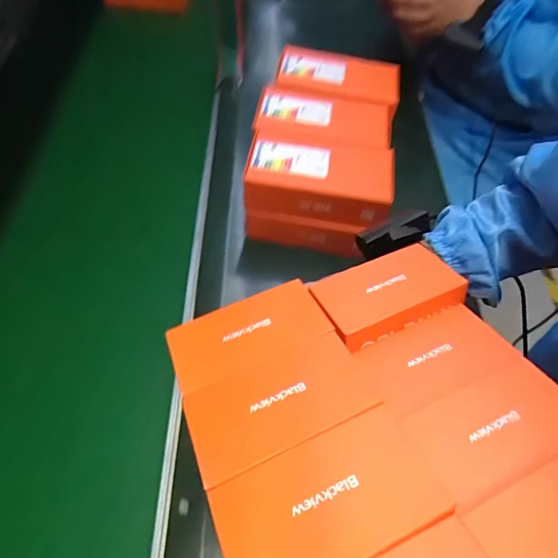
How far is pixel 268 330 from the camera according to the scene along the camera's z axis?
0.844ft

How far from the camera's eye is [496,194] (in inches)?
14.12

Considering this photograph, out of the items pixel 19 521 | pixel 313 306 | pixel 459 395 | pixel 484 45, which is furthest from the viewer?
pixel 484 45

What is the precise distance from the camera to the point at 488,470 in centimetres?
19.5

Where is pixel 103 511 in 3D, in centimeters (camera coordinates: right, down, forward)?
(-20.0, 26.7, 47.6)

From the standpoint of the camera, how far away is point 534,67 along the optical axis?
2.029 feet

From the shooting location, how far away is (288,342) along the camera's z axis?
0.818ft

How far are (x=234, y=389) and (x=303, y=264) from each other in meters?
0.39

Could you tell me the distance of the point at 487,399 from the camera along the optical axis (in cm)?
22.8

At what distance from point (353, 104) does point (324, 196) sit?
0.639 feet

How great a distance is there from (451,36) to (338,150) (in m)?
0.30

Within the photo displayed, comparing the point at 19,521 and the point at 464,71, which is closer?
the point at 19,521

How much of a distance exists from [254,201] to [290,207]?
1.85 inches

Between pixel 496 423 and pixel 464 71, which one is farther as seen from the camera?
pixel 464 71

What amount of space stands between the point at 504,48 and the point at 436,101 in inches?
5.65

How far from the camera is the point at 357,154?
0.55m

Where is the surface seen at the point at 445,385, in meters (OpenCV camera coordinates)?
(0.100, 0.064, 0.239)

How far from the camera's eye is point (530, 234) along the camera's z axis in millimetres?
329

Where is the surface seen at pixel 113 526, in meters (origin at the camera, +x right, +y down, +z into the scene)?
(-0.187, 0.282, 0.470)

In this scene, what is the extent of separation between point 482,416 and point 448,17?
0.76 metres

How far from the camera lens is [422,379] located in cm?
24.5

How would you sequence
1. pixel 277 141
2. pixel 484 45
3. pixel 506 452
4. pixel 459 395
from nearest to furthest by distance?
pixel 506 452
pixel 459 395
pixel 277 141
pixel 484 45

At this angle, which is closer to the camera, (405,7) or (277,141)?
(277,141)
